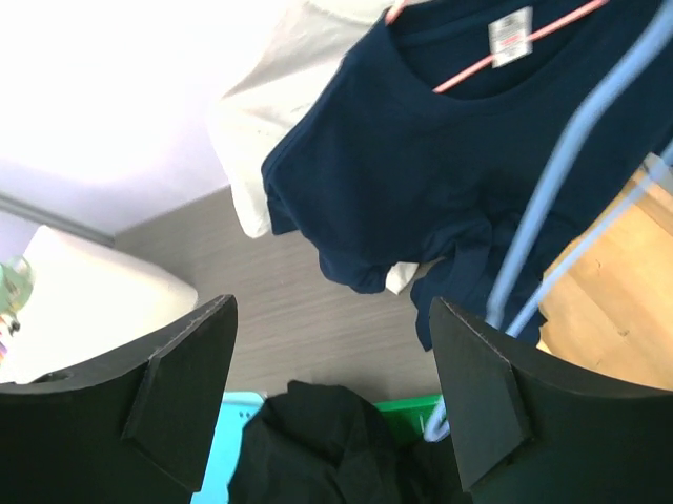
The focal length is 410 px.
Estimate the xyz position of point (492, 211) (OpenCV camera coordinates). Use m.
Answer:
(0.211, -0.055, 0.561)

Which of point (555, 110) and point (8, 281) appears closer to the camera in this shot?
point (555, 110)

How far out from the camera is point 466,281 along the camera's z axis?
1.706 ft

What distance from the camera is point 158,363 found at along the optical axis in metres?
0.084

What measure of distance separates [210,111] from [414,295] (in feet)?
1.141

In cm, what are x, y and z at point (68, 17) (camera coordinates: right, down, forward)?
(-36.4, -31.7, 55.1)

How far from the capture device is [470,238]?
1.744 ft

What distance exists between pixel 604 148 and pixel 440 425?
1.212 ft

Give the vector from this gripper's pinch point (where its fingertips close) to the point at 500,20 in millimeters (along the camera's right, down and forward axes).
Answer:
(108, -168, 115)

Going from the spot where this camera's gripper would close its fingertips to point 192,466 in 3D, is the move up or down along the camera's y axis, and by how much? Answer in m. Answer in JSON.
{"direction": "down", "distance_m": 0.037}

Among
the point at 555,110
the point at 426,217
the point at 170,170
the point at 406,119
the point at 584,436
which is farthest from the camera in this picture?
the point at 170,170

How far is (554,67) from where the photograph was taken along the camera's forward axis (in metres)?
0.300

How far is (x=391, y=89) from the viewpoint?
28.3cm

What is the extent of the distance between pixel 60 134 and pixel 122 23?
0.287 m

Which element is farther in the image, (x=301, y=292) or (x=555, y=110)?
(x=301, y=292)

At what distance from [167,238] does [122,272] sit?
0.261 meters

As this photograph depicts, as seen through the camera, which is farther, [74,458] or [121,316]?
[121,316]

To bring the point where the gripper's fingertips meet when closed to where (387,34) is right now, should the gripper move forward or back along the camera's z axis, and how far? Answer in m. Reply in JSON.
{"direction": "forward", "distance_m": 0.096}

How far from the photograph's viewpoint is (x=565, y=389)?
6.1cm

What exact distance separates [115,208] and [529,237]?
0.898 meters

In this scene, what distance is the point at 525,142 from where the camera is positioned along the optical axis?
377 mm

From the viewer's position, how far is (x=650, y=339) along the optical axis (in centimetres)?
48.9

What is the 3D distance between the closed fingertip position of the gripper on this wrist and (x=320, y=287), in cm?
58.6

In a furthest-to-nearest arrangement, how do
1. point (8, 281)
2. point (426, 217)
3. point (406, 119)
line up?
point (8, 281)
point (426, 217)
point (406, 119)

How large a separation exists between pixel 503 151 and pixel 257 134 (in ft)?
0.763

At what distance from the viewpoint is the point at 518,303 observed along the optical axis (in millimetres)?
509

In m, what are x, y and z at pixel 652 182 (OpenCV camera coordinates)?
(0.387, -0.086, 0.501)
